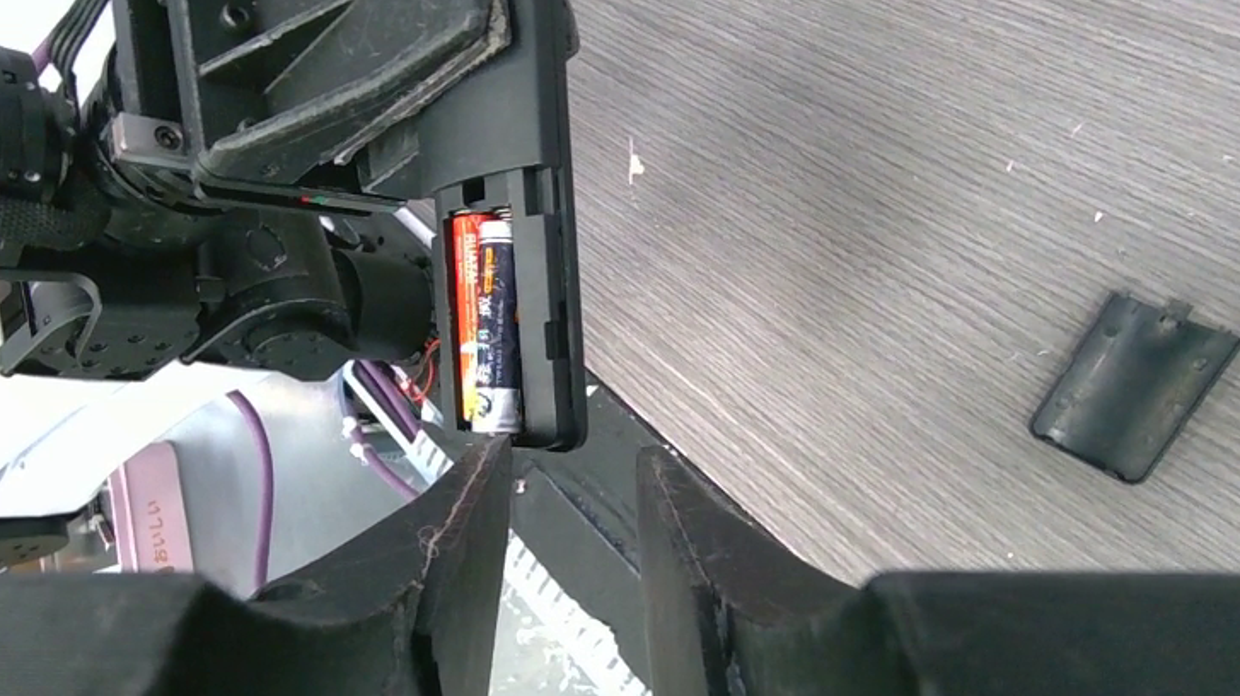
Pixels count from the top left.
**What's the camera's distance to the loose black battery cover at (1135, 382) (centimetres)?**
That's 24.5 cm.

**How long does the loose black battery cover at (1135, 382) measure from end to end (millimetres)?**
Approximately 60 mm.

